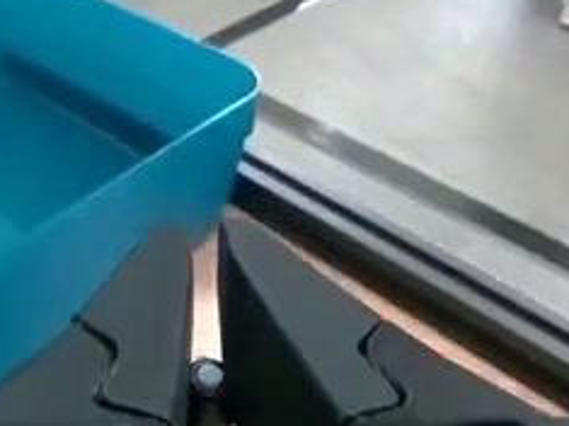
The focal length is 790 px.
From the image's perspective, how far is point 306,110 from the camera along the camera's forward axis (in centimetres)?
194.2

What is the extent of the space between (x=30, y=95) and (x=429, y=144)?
62.46 inches

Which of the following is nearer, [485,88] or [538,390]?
[538,390]

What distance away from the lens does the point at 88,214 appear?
233 mm

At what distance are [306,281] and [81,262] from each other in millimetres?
175

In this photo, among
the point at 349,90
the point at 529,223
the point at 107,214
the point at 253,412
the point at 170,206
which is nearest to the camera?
the point at 253,412

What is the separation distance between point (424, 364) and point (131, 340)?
2.5 cm

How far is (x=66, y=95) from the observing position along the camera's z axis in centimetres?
37.0

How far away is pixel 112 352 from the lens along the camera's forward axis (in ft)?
0.224

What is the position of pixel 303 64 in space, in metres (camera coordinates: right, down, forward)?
(0.046, -0.398, 2.109)

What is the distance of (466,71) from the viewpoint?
2.158m

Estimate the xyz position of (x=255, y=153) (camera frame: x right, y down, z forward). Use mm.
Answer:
(-13, -25, 334)

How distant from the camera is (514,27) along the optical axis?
2.378 metres

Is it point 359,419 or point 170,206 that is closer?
point 359,419

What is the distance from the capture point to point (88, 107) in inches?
14.34

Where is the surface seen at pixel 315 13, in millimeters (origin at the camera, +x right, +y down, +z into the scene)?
(88, -591, 2330)

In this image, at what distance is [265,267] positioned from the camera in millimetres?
90

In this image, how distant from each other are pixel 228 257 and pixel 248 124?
0.198 m

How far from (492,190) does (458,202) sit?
0.095 metres

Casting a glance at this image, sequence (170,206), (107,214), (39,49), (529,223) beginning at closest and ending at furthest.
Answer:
1. (107,214)
2. (170,206)
3. (39,49)
4. (529,223)

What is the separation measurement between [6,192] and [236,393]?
0.839ft

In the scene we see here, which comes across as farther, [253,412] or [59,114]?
[59,114]

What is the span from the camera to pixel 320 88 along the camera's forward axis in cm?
202.4
